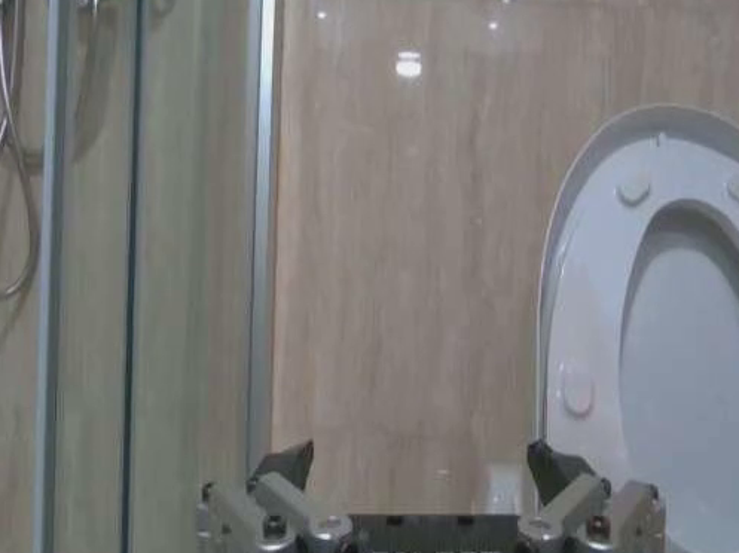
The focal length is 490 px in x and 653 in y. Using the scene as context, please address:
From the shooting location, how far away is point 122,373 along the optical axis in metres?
0.453

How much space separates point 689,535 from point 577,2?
2.269ft

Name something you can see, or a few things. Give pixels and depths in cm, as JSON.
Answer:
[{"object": "raised lid", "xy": [599, 243], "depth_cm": 55.9}]

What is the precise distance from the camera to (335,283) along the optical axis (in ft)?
2.852

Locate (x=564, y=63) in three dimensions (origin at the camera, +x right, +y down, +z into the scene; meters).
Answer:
(0.353, -0.290, 0.863)

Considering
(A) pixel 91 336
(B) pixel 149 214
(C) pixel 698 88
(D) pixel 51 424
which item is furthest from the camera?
(C) pixel 698 88

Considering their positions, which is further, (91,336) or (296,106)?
(296,106)

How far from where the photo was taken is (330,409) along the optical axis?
2.811ft

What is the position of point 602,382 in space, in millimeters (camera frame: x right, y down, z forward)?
(251, 86, 498)

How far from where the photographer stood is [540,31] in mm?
869

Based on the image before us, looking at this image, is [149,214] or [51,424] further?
[149,214]

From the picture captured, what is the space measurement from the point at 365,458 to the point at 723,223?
1.973 ft

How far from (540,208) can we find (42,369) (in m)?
0.742

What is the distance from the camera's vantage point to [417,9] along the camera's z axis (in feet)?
2.922

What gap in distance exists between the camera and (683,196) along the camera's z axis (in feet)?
1.846

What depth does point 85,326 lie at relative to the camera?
425 millimetres

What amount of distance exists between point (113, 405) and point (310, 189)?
49.8 cm

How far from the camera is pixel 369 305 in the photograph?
86.3 centimetres
